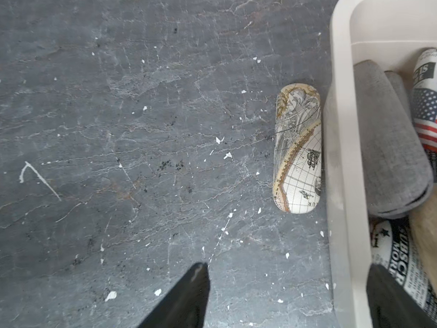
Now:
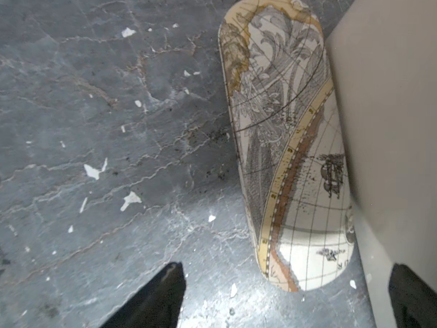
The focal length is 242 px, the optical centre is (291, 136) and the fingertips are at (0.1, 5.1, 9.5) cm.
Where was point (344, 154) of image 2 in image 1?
[320, 152]
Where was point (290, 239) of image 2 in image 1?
[288, 181]
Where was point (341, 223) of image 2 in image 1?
[313, 182]
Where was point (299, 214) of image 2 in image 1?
[294, 170]
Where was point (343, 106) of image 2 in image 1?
[323, 133]
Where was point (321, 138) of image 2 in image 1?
[310, 141]
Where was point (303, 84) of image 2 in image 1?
[306, 118]
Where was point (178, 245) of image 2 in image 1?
[241, 180]
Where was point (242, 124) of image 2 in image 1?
[278, 130]
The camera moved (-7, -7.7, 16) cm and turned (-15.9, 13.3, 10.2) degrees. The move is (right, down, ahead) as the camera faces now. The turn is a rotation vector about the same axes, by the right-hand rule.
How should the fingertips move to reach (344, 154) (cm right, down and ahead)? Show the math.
In image 1: (320, 152)
Lens distortion: small
Without the rotation = (320, 152) rotated by (15.9, -13.3, -10.2) degrees = (260, 84)
Parallax in x = 260 - 344 = -84 px
Pixels from centre = 260 - 291 = -31 px
Depth = (focal length × move right - pixels from centre × move ahead) / parallax = (242 × (-7) - (-31) × 16) / (-84) = (-1694 - (-496)) / (-84) = -1198 / (-84) = 14.3 cm
Right of the camera = (x - centre x) × depth / focal length = (344 - 291) × 14.3 / 242 = 3.1 cm
Down from the camera = (y - centre y) × depth / focal length = (154 - 136) × 14.3 / 242 = 1.1 cm
Offset = (right, down, depth) - fingertips = (3.1, 1.1, 14.3) - (0.1, 5.1, 9.5) = (3.0, -4.0, 4.8) cm
Would closing now pinch that exact spot? no
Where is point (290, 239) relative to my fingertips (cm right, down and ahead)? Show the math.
In image 1: (288, 181)
Lens distortion: small
Without the rotation = (288, 181) rotated by (15.9, -13.3, -10.2) degrees = (233, 119)
Parallax in y = 119 - 239 = -120 px
Pixels from centre = 119 - 136 = -17 px
Depth = (focal length × move down - pixels from centre × move ahead) / parallax = (242 × (-7.7) - (-17) × 16) / (-120) = (-1863.4 - (-272)) / (-120) = -1591.4 / (-120) = 13.3 cm
Right of the camera ≈ 0.0 cm
Down from the camera ≈ 5.2 cm
Offset = (right, down, depth) - fingertips = (0.0, 5.2, 13.3) - (0.1, 5.1, 9.5) = (-0.1, 0.1, 3.8) cm
Would closing now pinch that exact spot? no
